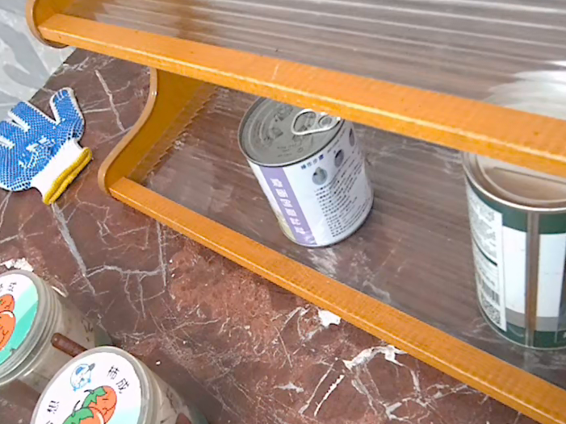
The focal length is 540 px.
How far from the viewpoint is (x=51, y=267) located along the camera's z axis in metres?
0.527

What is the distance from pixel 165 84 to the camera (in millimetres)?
541

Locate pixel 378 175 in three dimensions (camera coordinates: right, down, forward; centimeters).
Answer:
(7.5, -2.4, 44.4)

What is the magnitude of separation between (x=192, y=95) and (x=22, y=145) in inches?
9.52

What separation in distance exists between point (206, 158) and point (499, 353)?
320 mm

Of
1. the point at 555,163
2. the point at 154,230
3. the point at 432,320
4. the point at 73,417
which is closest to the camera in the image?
the point at 555,163

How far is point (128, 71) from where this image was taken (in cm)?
68.1

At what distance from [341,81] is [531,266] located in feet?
0.396

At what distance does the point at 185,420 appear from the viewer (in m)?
0.332

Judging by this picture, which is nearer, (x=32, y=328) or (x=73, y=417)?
(x=73, y=417)

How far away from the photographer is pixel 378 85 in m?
0.265

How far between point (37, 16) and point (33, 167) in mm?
232

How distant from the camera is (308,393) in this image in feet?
1.169

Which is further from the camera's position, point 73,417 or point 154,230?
point 154,230

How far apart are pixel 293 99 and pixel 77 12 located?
23.8 centimetres

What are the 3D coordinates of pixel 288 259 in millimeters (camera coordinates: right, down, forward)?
(3, 35, 402)

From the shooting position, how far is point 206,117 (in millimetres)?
570

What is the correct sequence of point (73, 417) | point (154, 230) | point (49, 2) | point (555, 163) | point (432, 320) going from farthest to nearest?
point (154, 230)
point (49, 2)
point (432, 320)
point (73, 417)
point (555, 163)

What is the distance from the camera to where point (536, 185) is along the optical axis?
23.2 cm

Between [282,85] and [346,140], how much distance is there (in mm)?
84

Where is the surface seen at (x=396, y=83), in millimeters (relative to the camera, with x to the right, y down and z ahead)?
(52, -53, 264)

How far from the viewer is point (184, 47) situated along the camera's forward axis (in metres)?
0.345

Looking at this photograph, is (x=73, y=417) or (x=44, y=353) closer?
(x=73, y=417)
